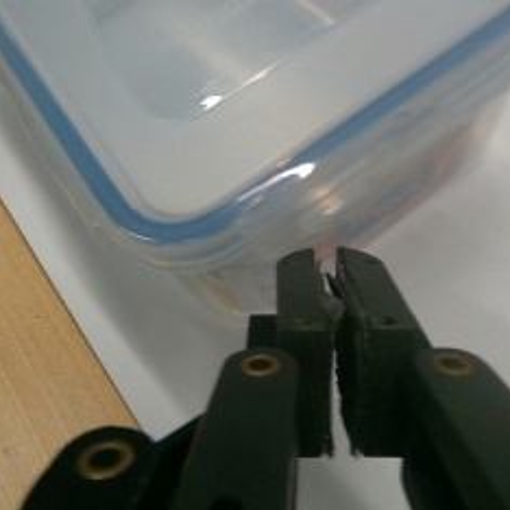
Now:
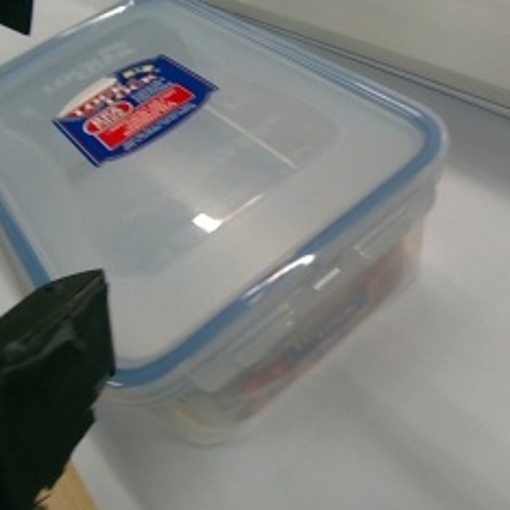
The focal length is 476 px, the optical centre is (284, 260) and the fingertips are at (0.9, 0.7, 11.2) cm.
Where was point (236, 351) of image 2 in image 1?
[298, 214]
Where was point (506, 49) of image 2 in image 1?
out of view
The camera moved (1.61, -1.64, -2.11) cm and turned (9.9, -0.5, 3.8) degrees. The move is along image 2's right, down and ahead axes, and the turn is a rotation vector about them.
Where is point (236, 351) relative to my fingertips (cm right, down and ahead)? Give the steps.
Same point in image 1: (298, 214)
Lens distortion: small
Without the rotation = (298, 214) rotated by (-9.9, 0.5, -3.8) degrees = (302, 295)
Parallax in x = 302 - 236 = 66 px
Pixels from centre = 302 - 284 = 18 px
Depth = (focal length · move right - pixels from centre · move ahead) / parallax = (476 · 1.61 - 18 · (-2.11)) / 66 = (766.36 - (-37.98)) / 66 = 804.34 / 66 = 12.2 cm
Right of the camera = (x - centre x) · depth / focal length = (236 - 284) · 12.2 / 476 = -1.2 cm
Down from the camera = (y - centre y) · depth / focal length = (351 - 260) · 12.2 / 476 = 2.3 cm
From the fingertips = (right, down, depth) - fingertips = (-1.2, 2.3, 12.2) - (0.9, 0.7, 11.2) = (-2.1, 1.6, 1.0) cm
If I closed now, would that point be between the fingertips? no
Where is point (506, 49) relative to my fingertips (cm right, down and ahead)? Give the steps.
Same point in image 1: out of view, so can't triangulate
Depth by eye ≈ 23.9 cm
Right of the camera ≈ 11.3 cm
Down from the camera ≈ -10.8 cm
From the fingertips = (right, down, depth) - fingertips = (11.3, -10.8, 23.9) - (0.9, 0.7, 11.2) = (10.4, -11.5, 12.7) cm
If I closed now, would that point be between the fingertips? no
